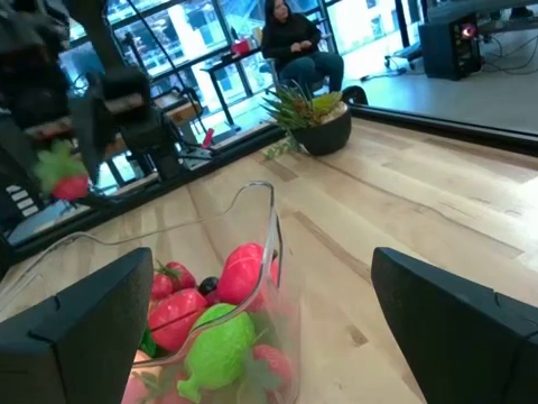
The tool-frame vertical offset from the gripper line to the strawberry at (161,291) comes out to 13.7cm down.
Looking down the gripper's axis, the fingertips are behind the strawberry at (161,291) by 18.7cm.
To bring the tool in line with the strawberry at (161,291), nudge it left.
